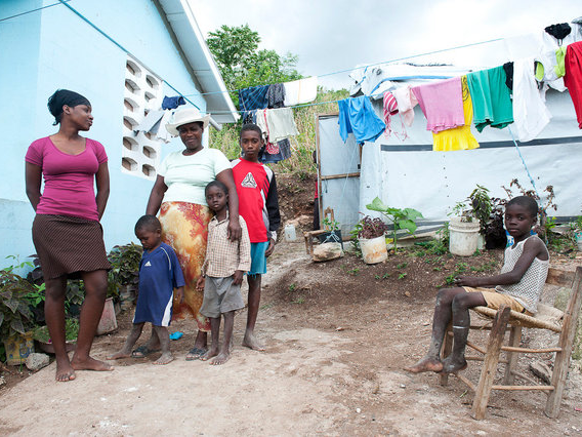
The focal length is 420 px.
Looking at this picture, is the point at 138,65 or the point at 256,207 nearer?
the point at 256,207

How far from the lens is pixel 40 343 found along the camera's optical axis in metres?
3.19

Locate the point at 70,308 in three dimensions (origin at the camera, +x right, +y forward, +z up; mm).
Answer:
(-1943, 3709, -789)

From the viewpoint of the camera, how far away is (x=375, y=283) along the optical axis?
18.2 feet

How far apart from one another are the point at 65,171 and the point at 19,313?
122 centimetres

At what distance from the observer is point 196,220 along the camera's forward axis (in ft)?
9.80

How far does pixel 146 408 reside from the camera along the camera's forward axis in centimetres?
215

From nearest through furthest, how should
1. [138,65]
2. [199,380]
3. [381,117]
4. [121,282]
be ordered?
[199,380] < [121,282] < [138,65] < [381,117]

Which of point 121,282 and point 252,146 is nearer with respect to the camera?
point 252,146

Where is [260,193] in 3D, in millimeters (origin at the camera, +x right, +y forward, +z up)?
(-232, 3214, 193)

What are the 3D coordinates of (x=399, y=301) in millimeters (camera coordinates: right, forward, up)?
(1305, 5006, -995)

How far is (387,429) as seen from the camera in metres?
1.95

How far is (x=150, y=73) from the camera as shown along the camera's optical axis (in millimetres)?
6234

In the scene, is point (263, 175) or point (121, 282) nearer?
point (263, 175)

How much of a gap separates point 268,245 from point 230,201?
1.75ft

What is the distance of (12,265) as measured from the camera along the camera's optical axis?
350 centimetres

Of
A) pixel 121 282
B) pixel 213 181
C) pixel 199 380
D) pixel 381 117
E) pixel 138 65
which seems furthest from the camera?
pixel 381 117

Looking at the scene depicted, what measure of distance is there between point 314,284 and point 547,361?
10.5ft

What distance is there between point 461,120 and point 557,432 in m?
4.33

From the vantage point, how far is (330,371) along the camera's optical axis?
258 cm

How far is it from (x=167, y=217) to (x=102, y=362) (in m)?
1.03

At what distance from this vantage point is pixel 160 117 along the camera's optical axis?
5767 mm

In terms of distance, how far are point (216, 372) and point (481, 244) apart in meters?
4.56
